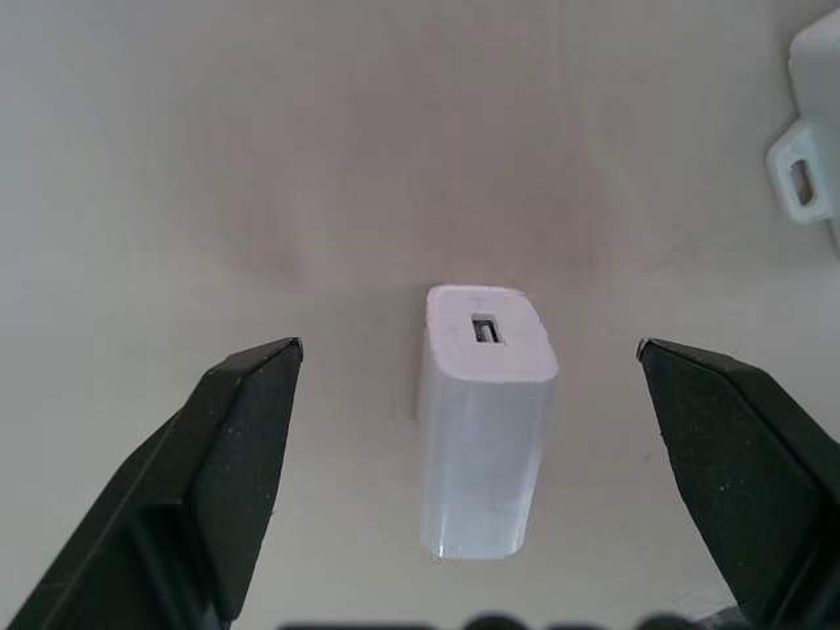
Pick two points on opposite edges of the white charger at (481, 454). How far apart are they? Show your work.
Physical size ≈ 5.7 cm
Endpoints: (472, 558), (496, 288)
Size in the image = √((496 - 472)² + (558 - 288)²) = 271 px
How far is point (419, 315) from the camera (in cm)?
12.2
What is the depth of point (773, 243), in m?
0.118
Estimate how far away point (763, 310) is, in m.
0.126
